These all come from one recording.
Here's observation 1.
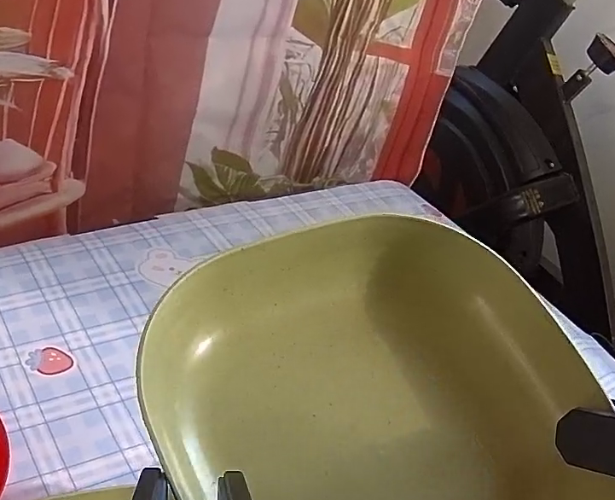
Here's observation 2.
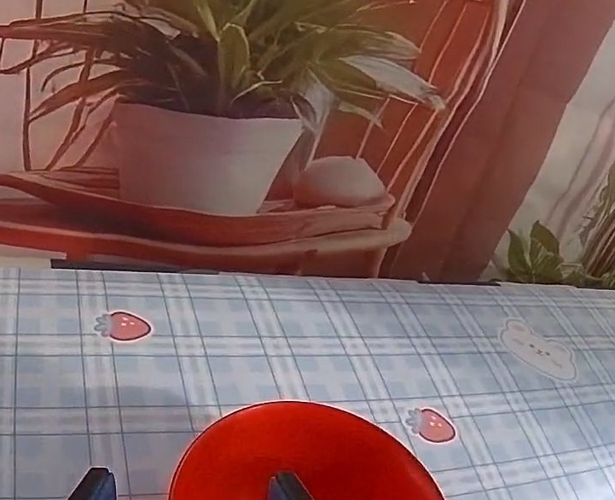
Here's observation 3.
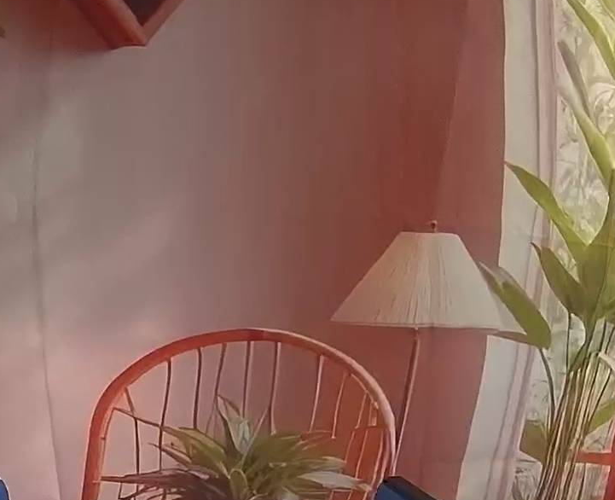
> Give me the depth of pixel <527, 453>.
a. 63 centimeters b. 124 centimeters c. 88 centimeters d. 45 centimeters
c
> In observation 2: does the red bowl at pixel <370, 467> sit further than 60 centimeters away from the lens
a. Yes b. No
b
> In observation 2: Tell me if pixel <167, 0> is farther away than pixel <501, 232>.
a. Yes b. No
b
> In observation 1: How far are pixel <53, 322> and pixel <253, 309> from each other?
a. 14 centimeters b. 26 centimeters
b
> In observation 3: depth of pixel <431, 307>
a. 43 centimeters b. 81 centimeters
b
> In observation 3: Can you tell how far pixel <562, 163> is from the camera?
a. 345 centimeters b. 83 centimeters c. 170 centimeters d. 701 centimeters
b
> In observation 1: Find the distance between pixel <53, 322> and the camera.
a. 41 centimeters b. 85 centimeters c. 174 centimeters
a
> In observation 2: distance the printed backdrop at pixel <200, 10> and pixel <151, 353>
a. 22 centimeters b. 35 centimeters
a
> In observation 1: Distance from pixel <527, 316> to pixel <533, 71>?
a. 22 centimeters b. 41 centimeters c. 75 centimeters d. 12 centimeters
c
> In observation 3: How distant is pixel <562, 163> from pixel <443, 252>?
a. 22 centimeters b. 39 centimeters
a
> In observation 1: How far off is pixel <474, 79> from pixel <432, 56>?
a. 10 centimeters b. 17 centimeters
b
